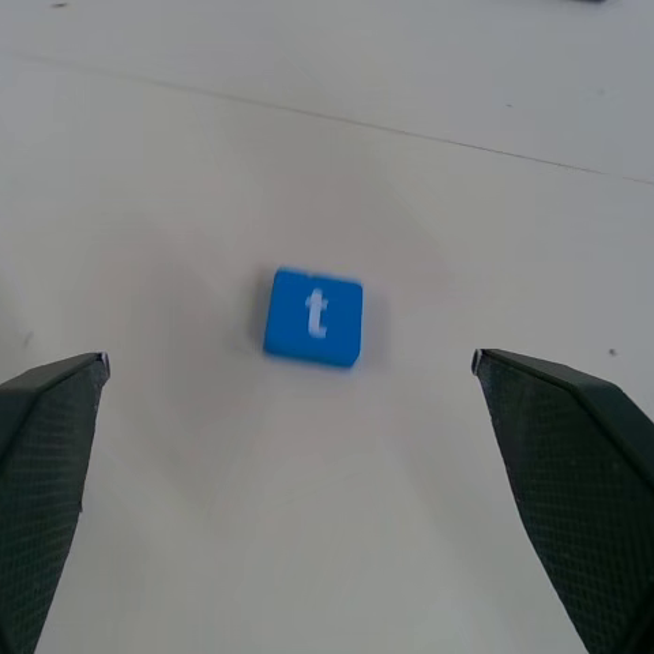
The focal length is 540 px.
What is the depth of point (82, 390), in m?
0.091
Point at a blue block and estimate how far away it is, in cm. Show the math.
Position in the image: (315, 312)
Opposite edges: (268, 309), (360, 326)
Size in the image = √((360 − 268)² + (326 − 309)²) = 94 px
Physical size ≈ 3.4 cm
Depth = focal length × physical size / size in the image = 540 × 3.4 / 94 = 19.5 cm
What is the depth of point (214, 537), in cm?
16.4
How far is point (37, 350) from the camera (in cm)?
19.0
